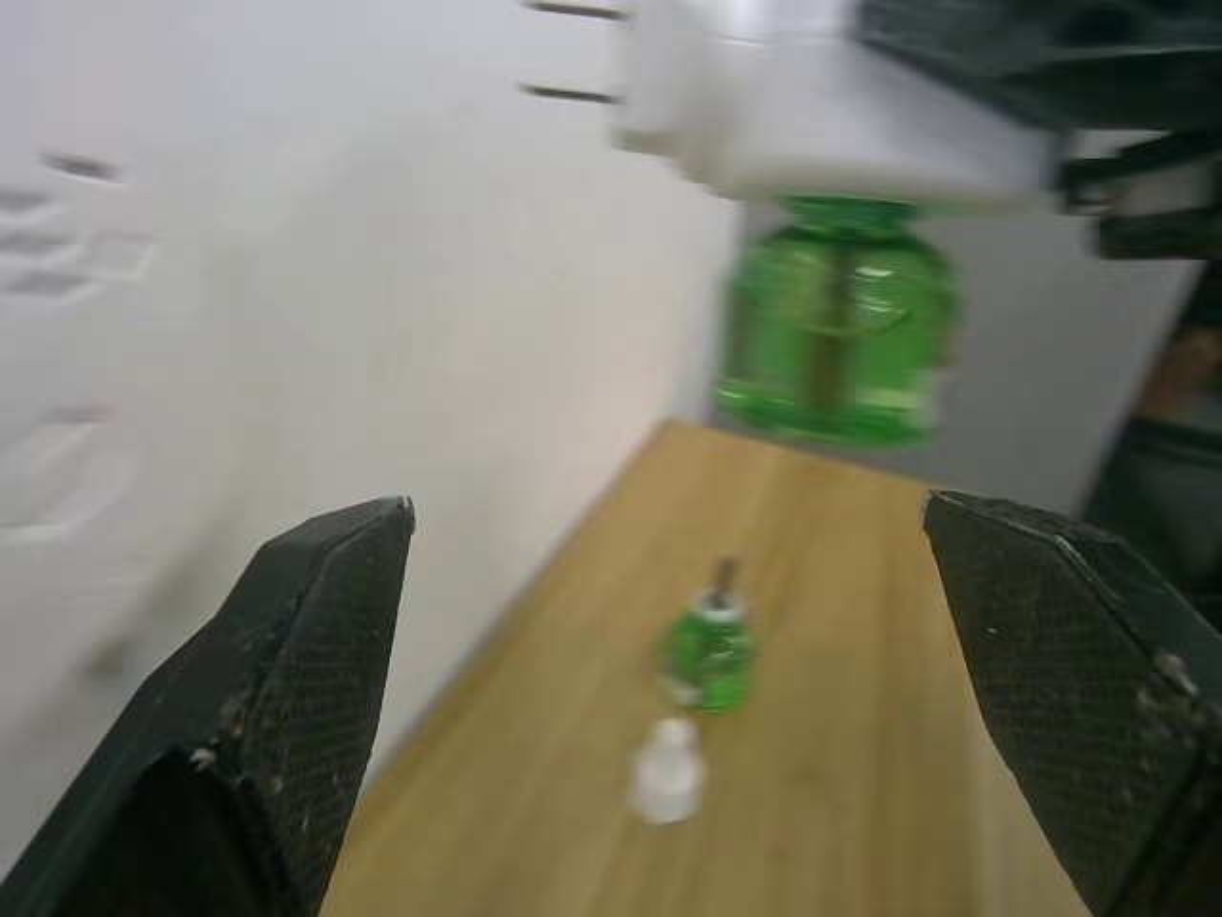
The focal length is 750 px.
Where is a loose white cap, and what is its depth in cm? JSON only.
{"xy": [667, 774], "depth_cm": 29.5}
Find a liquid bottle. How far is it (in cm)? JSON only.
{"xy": [707, 648], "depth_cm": 33.5}
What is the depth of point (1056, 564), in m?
0.073
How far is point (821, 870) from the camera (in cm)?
28.3
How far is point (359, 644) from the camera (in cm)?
8.0
